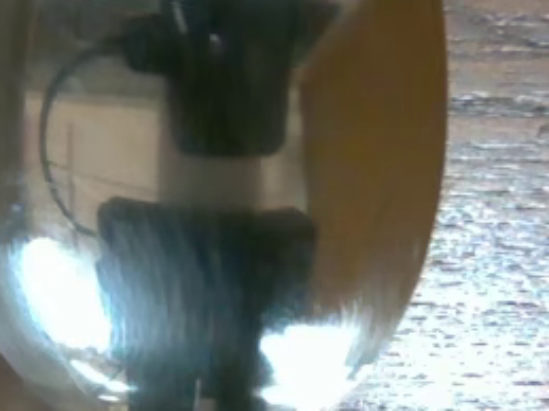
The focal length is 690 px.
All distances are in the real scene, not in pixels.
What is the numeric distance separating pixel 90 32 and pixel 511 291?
52 mm

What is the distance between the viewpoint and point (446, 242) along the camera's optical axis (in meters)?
0.07

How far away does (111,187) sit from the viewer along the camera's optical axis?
0.218ft

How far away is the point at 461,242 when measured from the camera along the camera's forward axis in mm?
75

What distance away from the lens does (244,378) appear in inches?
3.24

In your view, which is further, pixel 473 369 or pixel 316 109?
pixel 473 369

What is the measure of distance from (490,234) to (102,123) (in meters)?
0.04

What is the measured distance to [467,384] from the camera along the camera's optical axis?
0.09 meters

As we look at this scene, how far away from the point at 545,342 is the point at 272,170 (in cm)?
4.0

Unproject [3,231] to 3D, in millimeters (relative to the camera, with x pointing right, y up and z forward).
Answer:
(-28, -3, 68)

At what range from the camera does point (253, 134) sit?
6.5cm

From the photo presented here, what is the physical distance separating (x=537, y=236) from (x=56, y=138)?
0.164ft

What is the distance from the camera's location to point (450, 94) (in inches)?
2.58

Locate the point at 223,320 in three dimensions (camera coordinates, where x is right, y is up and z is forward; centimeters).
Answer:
(-0.6, -1.3, 7.7)

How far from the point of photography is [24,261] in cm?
7.0

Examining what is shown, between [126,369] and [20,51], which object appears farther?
[126,369]

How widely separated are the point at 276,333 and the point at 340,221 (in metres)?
0.02

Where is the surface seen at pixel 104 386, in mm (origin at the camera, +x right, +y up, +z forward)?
(-21, -22, 81)

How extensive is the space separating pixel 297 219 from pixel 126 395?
32 mm

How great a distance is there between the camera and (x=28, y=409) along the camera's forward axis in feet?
0.28
